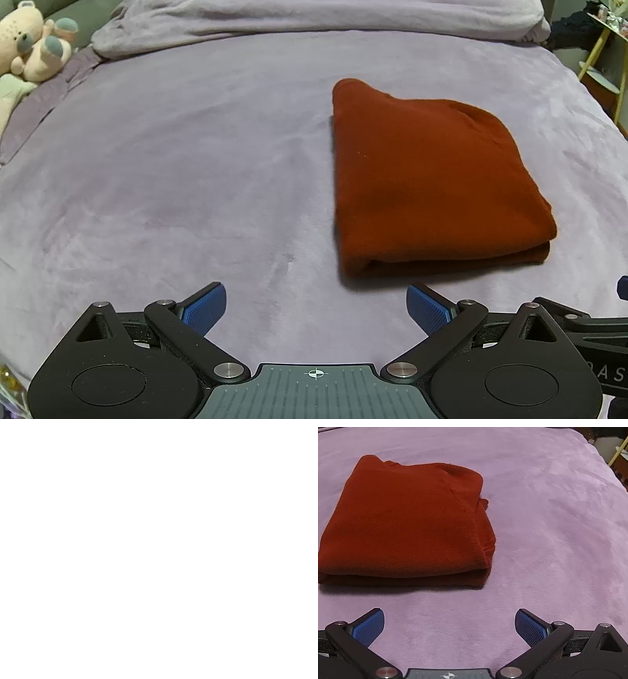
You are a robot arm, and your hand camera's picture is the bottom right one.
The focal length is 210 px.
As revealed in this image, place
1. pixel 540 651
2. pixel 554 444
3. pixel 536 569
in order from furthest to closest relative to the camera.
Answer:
pixel 554 444, pixel 536 569, pixel 540 651

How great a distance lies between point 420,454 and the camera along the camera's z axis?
1.470 feet

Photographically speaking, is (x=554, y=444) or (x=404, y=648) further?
(x=554, y=444)

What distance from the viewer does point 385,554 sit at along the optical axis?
0.218 metres

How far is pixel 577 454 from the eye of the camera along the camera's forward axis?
555 mm

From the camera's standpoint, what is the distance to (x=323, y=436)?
1.796ft

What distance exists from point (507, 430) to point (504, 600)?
0.589 m

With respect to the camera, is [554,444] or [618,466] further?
[618,466]

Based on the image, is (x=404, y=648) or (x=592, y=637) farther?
(x=404, y=648)

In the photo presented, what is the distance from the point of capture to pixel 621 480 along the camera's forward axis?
65.91 inches

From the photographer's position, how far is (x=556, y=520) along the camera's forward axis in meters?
0.349

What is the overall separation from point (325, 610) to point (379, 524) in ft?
0.417

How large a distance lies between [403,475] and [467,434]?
0.346 m

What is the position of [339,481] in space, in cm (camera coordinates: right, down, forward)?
(-28.1, -16.0, 36.9)

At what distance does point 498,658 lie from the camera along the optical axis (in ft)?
0.651

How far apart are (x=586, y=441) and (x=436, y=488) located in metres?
0.766

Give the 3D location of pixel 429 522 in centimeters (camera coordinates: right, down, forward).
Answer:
(-5.1, -3.7, 24.5)

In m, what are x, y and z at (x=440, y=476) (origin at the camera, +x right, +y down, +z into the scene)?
(-0.051, -0.126, 0.326)

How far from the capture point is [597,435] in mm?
1752

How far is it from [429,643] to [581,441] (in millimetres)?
844

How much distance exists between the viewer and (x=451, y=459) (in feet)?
1.445

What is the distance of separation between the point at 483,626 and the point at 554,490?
32.5cm

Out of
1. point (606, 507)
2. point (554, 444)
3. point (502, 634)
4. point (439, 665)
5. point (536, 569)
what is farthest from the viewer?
point (554, 444)
